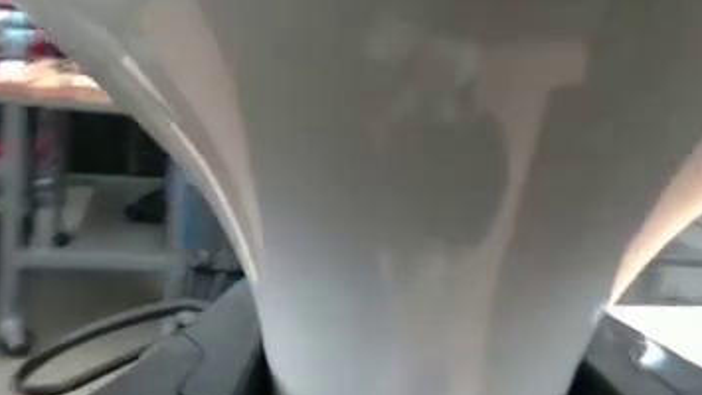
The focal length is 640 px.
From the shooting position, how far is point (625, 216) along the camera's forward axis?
57 millimetres

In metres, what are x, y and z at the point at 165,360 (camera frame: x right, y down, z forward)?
(-0.019, 0.017, 0.067)

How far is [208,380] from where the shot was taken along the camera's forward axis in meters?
0.063

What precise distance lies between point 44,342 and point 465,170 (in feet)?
7.897

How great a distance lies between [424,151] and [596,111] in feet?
0.045

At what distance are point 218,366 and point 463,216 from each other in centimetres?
3.0

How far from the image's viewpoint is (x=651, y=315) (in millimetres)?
1074

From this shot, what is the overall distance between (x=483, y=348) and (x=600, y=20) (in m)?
0.032

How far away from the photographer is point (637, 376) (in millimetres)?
66

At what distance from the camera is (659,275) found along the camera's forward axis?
3204 millimetres

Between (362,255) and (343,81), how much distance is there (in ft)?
0.053

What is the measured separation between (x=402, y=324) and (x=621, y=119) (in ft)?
0.086

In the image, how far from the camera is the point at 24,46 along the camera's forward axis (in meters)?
2.537

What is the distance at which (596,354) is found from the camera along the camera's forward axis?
0.071 m

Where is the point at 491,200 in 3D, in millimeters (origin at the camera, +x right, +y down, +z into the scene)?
(12, 0, 54)

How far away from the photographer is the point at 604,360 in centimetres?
7.0

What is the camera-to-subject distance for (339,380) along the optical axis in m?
0.065

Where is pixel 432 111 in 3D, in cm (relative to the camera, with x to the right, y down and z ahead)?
(0.6, -0.7, 5.0)
